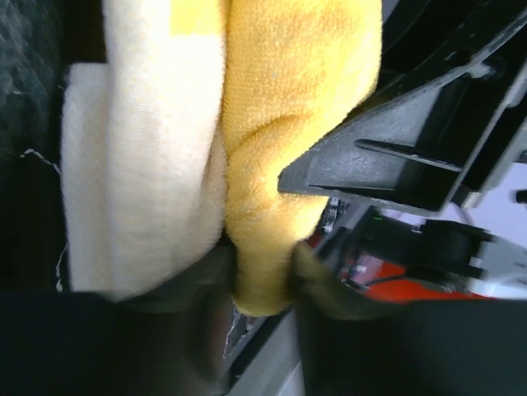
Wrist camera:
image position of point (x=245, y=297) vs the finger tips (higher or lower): lower
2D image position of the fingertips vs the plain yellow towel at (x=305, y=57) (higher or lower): lower
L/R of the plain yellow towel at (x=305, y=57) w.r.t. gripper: right
